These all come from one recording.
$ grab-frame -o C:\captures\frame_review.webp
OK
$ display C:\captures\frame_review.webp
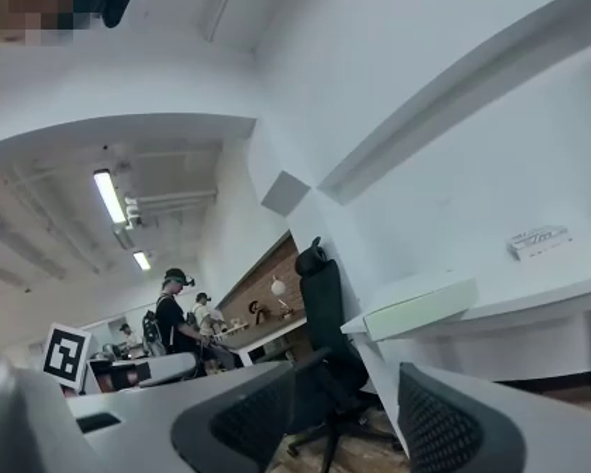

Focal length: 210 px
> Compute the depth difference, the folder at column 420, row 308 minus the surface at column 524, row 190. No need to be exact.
-16 cm.
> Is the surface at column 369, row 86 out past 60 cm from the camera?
Yes.
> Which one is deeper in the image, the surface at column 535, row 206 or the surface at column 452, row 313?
The surface at column 535, row 206.
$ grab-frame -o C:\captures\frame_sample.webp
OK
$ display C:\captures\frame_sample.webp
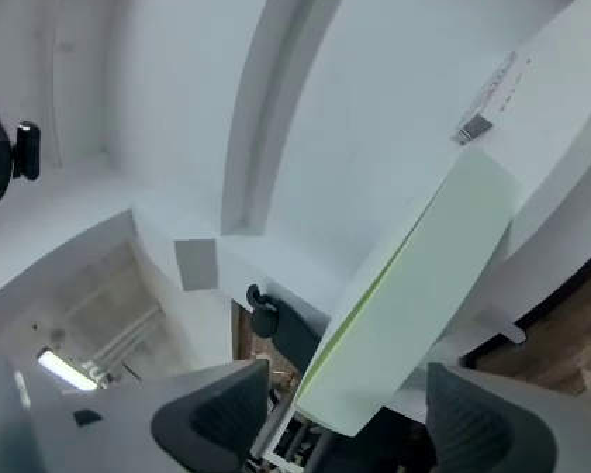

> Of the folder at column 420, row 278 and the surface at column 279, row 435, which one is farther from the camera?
The surface at column 279, row 435.
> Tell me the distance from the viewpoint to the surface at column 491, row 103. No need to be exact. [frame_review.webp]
57 cm.
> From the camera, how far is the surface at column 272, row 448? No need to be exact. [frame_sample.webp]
83 cm.
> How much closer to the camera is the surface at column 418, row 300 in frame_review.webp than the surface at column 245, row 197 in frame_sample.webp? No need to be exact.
75 cm.
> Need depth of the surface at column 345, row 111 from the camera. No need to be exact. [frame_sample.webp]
68 cm.
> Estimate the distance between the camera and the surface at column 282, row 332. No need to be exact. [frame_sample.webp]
90 cm.
